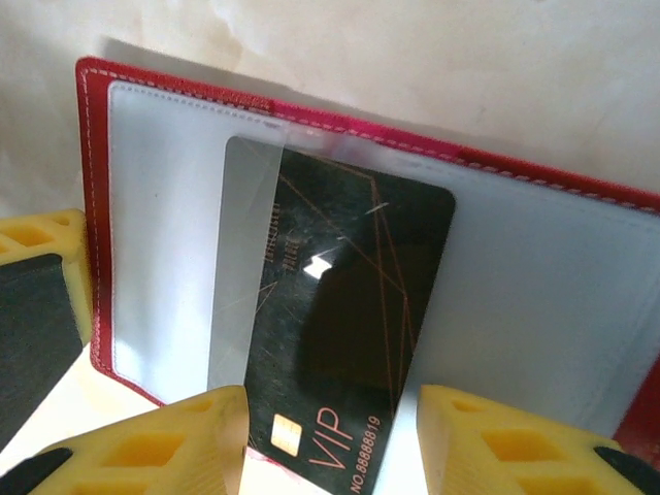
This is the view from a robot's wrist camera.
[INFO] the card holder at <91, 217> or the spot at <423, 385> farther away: the card holder at <91, 217>
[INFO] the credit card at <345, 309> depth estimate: 9.4 cm
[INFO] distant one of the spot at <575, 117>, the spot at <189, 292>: the spot at <189, 292>
